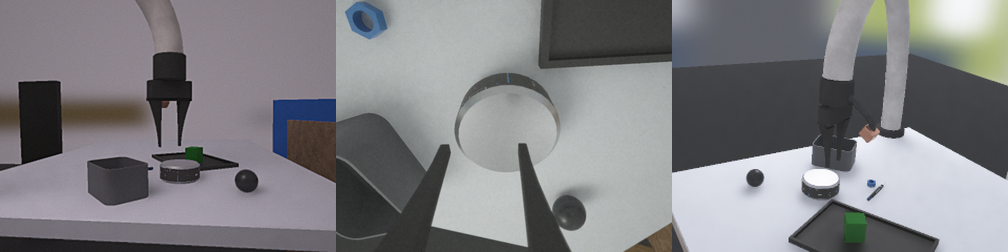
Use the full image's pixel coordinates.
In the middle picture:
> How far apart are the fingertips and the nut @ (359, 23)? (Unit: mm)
approx 122 mm
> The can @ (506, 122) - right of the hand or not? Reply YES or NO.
YES
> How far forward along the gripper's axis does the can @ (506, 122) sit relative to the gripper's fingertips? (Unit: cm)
About 3.3 cm.
